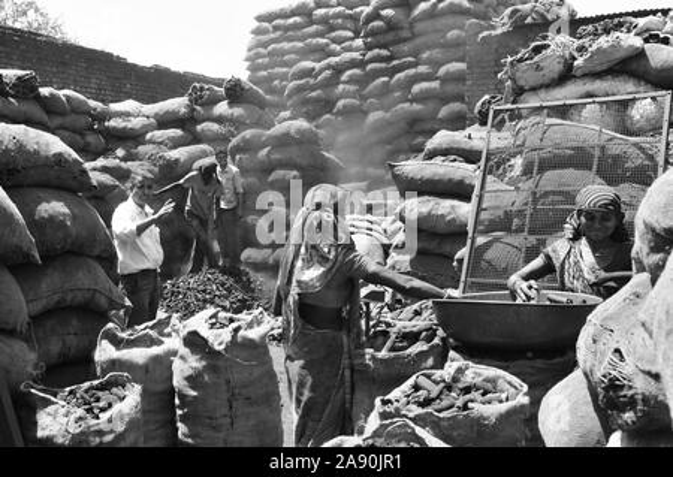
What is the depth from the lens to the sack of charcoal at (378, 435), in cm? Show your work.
Edge pixels: (321, 445), (450, 445)
True size across the view ≈ 35.6 cm
Size in the image = 450 − 321 = 129 px
Focal length ≈ 710 px
Depth = focal length × true size / size in the image = 710 × 35.6 / 129 = 195.9 cm
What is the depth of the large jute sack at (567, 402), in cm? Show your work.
Edge pixels: (577, 368), (577, 446)
True size across the view ≈ 22.8 cm
Size in the image = 446 − 368 = 78 px
Depth = focal length × true size / size in the image = 710 × 22.8 / 78 = 207.5 cm
